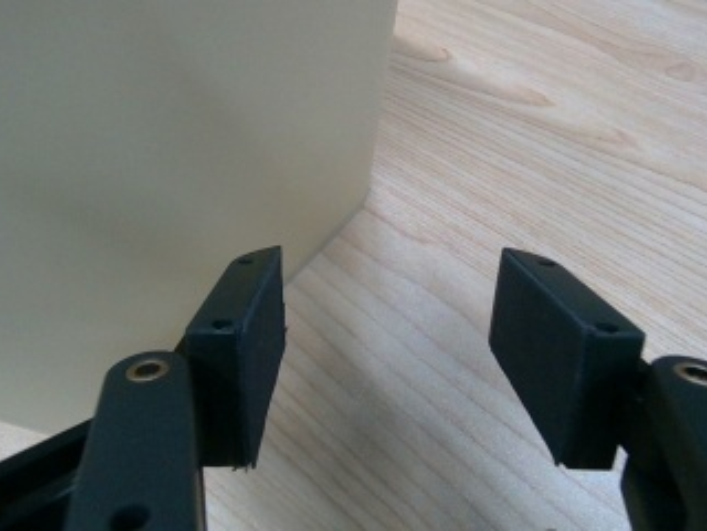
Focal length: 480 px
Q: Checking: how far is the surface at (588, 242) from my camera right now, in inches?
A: 6.7
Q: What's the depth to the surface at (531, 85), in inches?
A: 8.5
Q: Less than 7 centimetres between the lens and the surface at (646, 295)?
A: nope
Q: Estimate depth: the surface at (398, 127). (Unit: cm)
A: 19.9
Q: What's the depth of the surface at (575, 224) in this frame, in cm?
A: 17.5
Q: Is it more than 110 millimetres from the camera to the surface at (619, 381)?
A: nope
